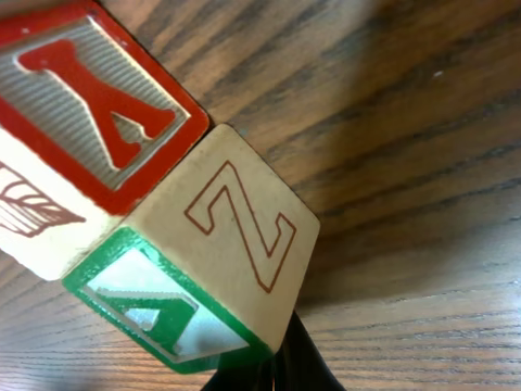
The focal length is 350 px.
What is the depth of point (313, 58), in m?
0.055
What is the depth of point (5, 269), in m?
0.145
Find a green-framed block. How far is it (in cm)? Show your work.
Pixel: (128, 282)
Edge pixels: (92, 253), (234, 365)
Size in pixels = √((234 − 92)² + (365 − 253)²) = 181 px
Real size ≈ 3.0 cm
Distance = focal length × real size ÷ size in pixels = 350 × 3.0 ÷ 181 = 5.8 cm
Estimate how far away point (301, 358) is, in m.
0.063
